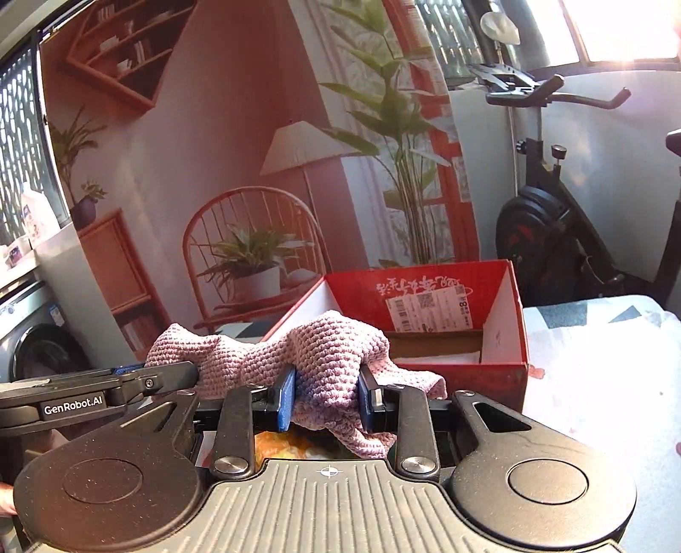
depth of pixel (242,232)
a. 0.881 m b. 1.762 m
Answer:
a.
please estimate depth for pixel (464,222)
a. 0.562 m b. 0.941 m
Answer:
b.
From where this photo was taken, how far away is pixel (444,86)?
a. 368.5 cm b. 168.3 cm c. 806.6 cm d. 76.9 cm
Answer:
d.
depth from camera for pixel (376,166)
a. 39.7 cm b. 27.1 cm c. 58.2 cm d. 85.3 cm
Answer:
d.
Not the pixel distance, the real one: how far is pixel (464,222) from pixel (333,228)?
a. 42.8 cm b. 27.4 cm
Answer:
a.
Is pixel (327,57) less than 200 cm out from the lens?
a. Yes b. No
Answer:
a.
